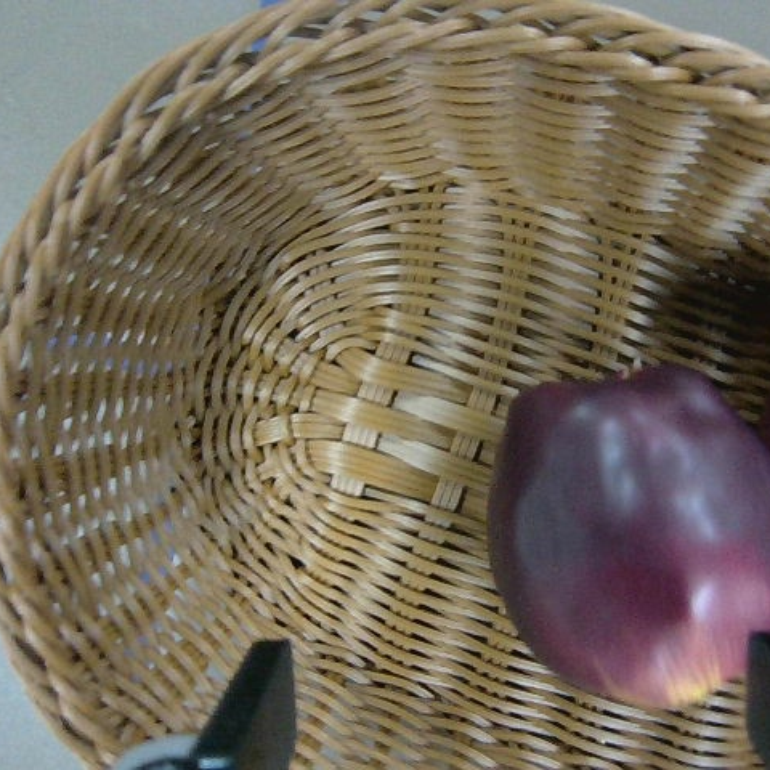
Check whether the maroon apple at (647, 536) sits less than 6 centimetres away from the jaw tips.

Yes.

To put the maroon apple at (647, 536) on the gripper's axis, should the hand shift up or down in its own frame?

Up.

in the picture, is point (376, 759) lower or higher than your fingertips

Lower.

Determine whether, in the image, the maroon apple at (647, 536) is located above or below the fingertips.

Above.

